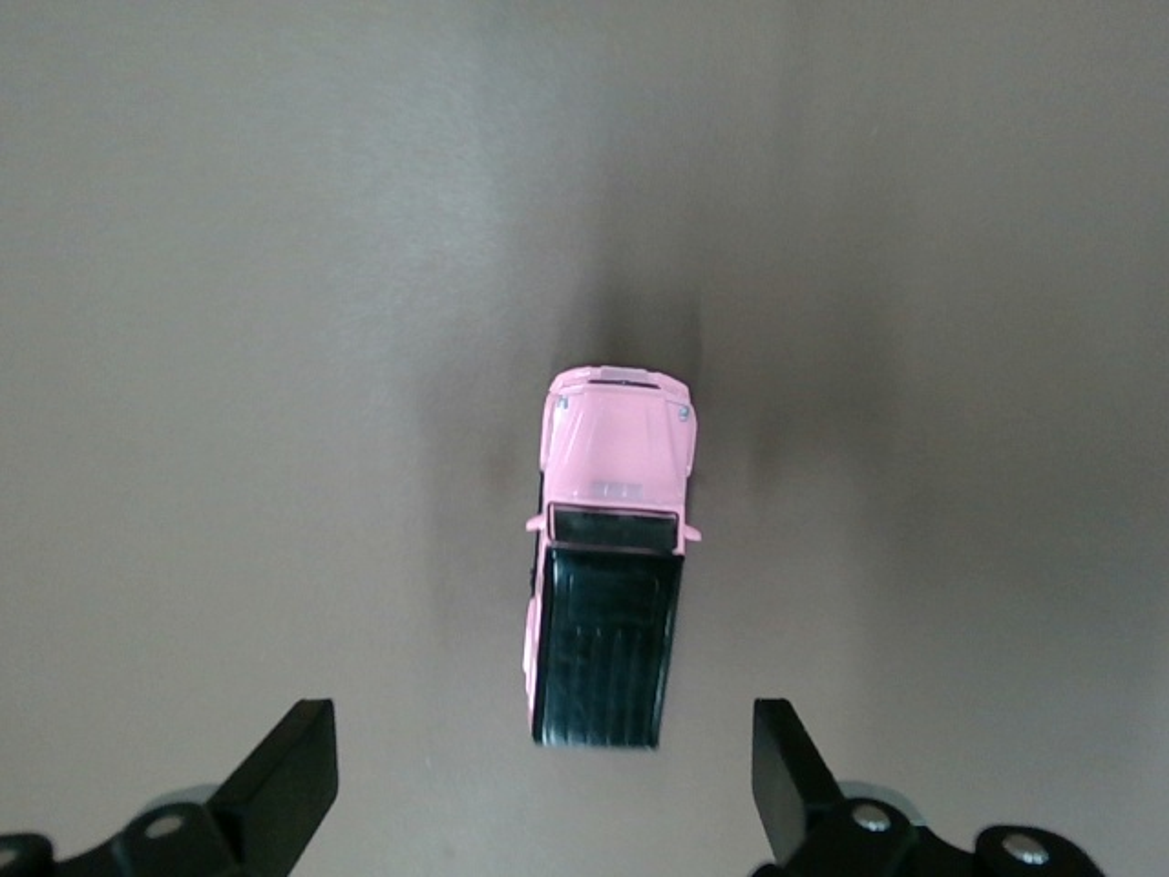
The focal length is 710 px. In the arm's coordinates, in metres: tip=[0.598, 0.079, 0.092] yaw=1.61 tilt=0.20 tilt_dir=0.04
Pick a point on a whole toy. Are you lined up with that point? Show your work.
Whole toy: pixel (609, 558)
Where the gripper would land: (556, 595)
Offset right in the picture ≈ 0.016 m
Offset up in the picture ≈ 0.011 m
Picture right, in the arm's axes = (cos(yaw), sin(yaw)) = (cos(1.61), sin(1.61)) = (-0.039, 0.999)
Picture up, in the arm's axes = (-sin(yaw), cos(yaw)) = (-0.999, -0.039)
Move = offset right × picture right + offset up × picture up = 0.016 × (-0.039, 0.999) + 0.011 × (-0.999, -0.039) = (-0.012, 0.016) m
Target = tip + move = (0.598, 0.079) + (-0.012, 0.016) = (0.586, 0.095) m
Distance to move = √((-0.012)² + 0.016²) = 0.02000 m
Lined up (within 0.02 m)? 0.02000 ≥ 0.02, so no
